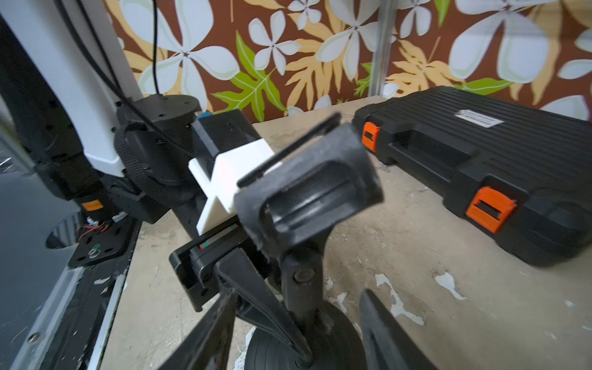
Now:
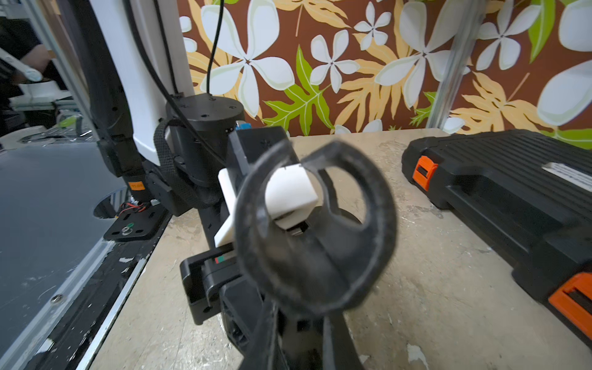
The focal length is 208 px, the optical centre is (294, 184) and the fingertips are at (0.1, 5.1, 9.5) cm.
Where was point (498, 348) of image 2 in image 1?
[437, 258]
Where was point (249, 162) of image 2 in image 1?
[217, 144]
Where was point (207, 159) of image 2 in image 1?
[173, 158]
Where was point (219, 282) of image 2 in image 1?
[210, 262]
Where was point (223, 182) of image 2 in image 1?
[195, 171]
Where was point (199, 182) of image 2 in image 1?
[169, 182]
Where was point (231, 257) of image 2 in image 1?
[216, 240]
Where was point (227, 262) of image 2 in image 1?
[212, 245]
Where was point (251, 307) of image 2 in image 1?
[246, 274]
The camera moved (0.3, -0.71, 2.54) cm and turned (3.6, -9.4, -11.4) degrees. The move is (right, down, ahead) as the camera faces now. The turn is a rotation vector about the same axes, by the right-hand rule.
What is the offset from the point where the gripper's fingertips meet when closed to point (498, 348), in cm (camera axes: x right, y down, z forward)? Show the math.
Same point in image 1: (437, 258)
Lens distortion: small, but non-square pixels can throw off triangulation
Estimated depth ≈ 20.1 cm
Right of the camera ≈ 19.7 cm
Down from the camera ≈ 14.8 cm
From the fingertips = (right, down, depth) - fingertips = (19.7, 14.8, 20.1) - (0.1, 5.1, 9.5) = (19.6, 9.7, 10.6) cm
Would the fingertips close on that exact spot? no
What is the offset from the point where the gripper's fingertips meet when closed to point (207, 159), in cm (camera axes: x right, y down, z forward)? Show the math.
Same point in image 1: (173, 158)
Lens distortion: small
Corrected for the turn = (173, 158) rotated by (-3.6, 9.4, 11.4) degrees = (221, 154)
Shift in x = 221 - 207 = 14 px
Pixels from centre = 221 - 294 = -73 px
Depth = (focal length × move right - pixels from centre × move ahead) / shift = (208 × 0.3 - (-73) × 2.54) / 14 = (62.4 - (-185.42)) / 14 = 247.82 / 14 = 17.7 cm
Right of the camera = (x - centre x) × depth / focal length = (207 - 294) × 17.7 / 208 = -7.4 cm
Down from the camera = (y - centre y) × depth / focal length = (159 - 184) × 17.7 / 208 = -2.1 cm
From the fingertips = (right, down, depth) - fingertips = (-7.4, -2.1, 17.7) - (0.1, 5.1, 9.5) = (-7.5, -7.2, 8.2) cm
Would the fingertips close on that exact spot? no
